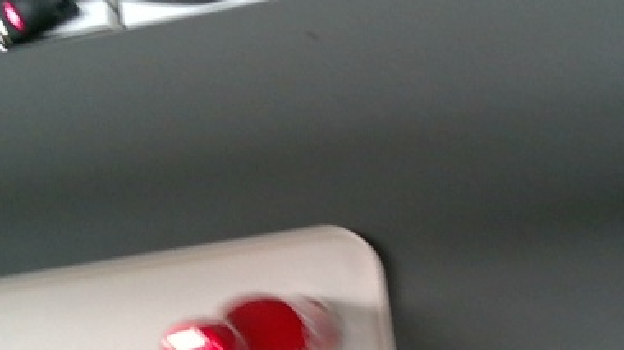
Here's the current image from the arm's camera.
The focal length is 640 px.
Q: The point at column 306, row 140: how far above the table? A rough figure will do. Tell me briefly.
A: It's 0 centimetres up.
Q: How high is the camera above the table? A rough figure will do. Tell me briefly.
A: The camera is at 42 centimetres.
